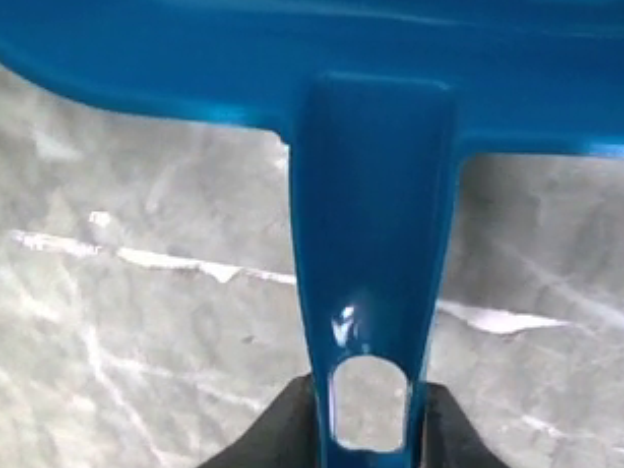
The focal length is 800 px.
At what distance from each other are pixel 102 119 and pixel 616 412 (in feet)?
0.40

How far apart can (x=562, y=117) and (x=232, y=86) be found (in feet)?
0.13

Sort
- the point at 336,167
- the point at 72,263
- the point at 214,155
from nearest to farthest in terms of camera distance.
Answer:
the point at 336,167
the point at 214,155
the point at 72,263

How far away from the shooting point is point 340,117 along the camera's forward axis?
0.330 ft

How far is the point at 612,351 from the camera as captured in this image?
0.16 meters

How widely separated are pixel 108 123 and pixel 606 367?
10.8cm

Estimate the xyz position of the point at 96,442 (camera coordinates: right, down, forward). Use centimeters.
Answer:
(-5.4, 5.3, 20.6)

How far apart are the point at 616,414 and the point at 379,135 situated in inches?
4.03

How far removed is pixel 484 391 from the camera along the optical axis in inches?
6.67

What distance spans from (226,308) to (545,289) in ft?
0.21

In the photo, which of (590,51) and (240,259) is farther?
(240,259)

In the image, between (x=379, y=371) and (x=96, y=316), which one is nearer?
(x=379, y=371)

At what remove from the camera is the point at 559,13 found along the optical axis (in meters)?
0.11

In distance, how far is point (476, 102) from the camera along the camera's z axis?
100 mm

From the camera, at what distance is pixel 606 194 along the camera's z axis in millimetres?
134

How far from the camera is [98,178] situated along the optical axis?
15.3 centimetres

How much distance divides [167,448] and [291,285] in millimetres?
69

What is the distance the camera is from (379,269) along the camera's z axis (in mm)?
109

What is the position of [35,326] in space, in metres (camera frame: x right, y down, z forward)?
(-0.060, 0.021, 0.182)

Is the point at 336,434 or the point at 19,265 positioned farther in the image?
the point at 19,265

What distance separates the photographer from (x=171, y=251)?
0.16 metres

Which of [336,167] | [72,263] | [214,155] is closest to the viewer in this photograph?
[336,167]

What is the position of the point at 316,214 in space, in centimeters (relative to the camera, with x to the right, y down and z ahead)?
(0.1, -0.2, 10.7)
